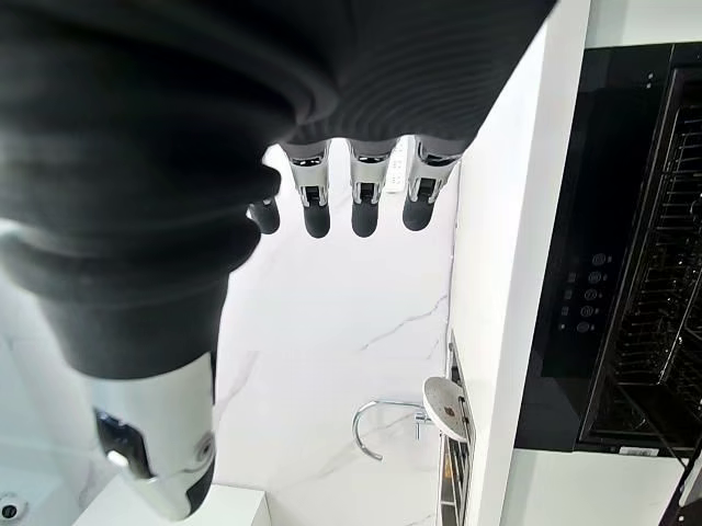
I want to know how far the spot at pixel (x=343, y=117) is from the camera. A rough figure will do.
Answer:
About 3 inches.
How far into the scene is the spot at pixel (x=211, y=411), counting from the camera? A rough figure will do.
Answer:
About 3 inches.
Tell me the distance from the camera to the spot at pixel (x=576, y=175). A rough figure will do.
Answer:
About 15 inches.
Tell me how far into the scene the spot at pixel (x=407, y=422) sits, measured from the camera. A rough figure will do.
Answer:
About 51 inches.
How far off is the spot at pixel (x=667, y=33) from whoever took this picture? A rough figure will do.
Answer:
About 13 inches.
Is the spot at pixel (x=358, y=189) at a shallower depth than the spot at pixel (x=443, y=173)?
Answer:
No.
